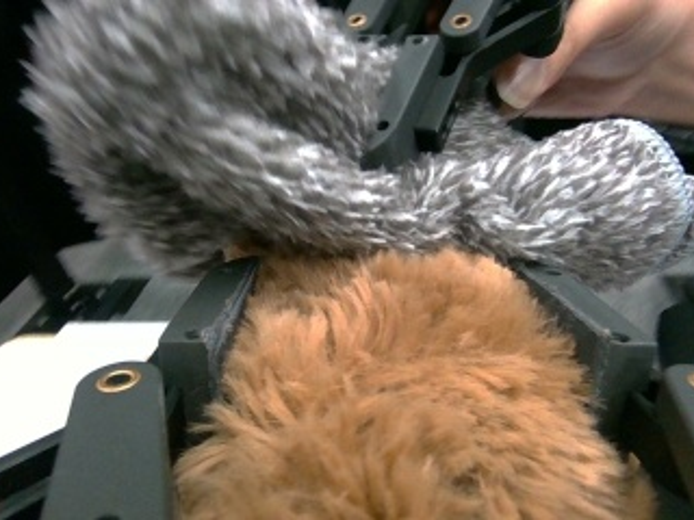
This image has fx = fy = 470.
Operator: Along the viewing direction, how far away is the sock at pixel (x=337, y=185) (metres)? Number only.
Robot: 0.098
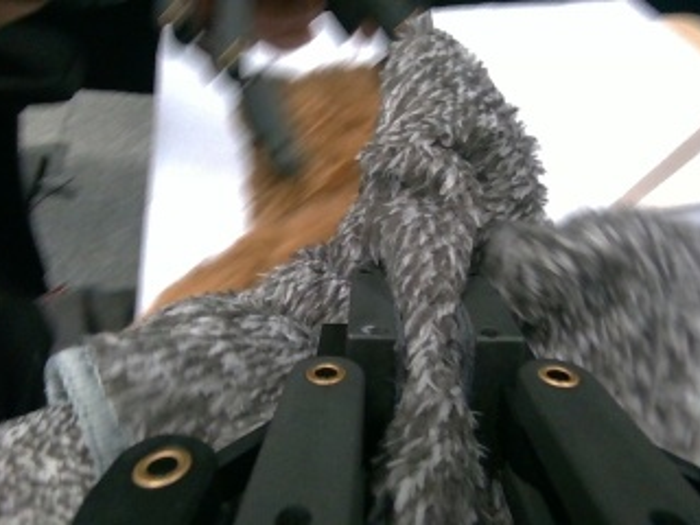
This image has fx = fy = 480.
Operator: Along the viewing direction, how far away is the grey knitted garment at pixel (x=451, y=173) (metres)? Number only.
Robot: 0.095
